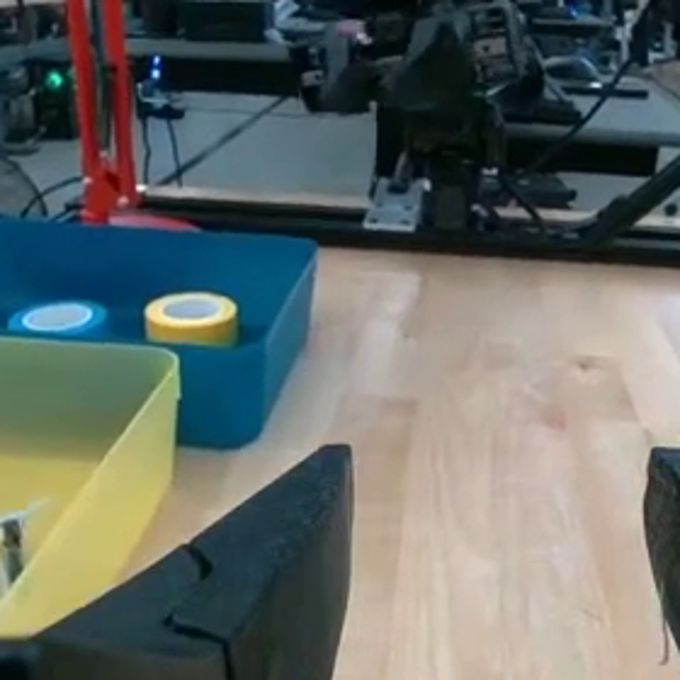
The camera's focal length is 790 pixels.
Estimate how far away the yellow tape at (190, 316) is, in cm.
50.9
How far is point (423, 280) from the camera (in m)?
0.69
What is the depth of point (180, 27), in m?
1.06
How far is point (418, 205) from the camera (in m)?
0.81
